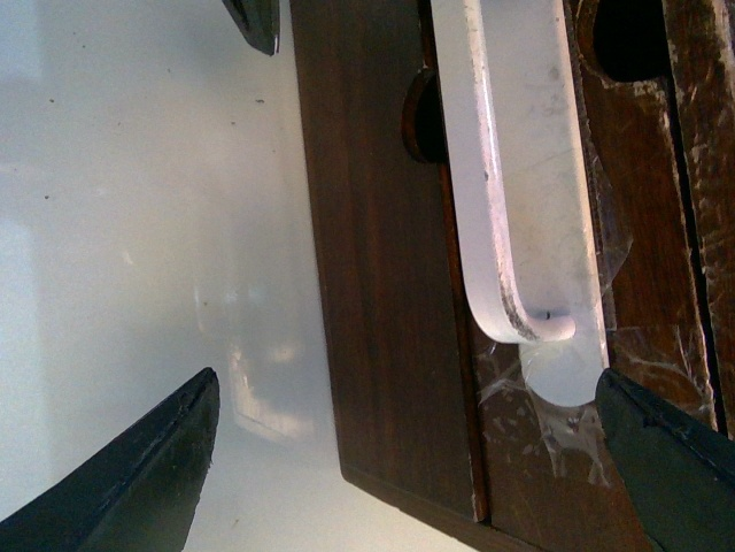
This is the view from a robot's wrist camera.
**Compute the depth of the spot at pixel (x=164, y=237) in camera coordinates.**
The depth of the spot at pixel (x=164, y=237) is 23.2 cm.

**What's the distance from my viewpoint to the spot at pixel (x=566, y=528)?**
The distance between the lens and the spot at pixel (x=566, y=528) is 14.5 cm.

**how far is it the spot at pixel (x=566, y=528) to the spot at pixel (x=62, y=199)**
The direct distance between the spot at pixel (x=566, y=528) and the spot at pixel (x=62, y=199) works out to 24.4 cm.

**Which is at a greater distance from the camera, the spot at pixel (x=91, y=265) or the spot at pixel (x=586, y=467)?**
Of the spot at pixel (x=91, y=265) and the spot at pixel (x=586, y=467), the one sitting further away is the spot at pixel (x=91, y=265).

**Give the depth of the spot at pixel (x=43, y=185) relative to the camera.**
Relative to the camera, the spot at pixel (x=43, y=185) sits at a depth of 20.5 cm.

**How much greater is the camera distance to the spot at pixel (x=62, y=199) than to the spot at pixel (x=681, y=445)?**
Along the optical axis, the spot at pixel (x=62, y=199) is offset behind the spot at pixel (x=681, y=445) by 13.3 cm.

